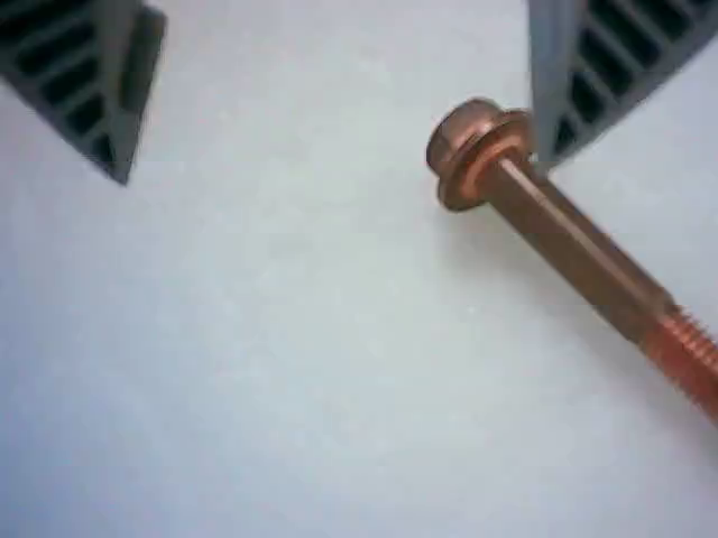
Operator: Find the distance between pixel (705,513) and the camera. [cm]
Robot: 25.4 cm
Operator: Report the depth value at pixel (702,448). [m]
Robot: 0.237 m
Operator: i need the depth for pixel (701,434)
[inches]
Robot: 9.2 in
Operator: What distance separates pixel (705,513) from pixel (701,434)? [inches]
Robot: 2.2 in
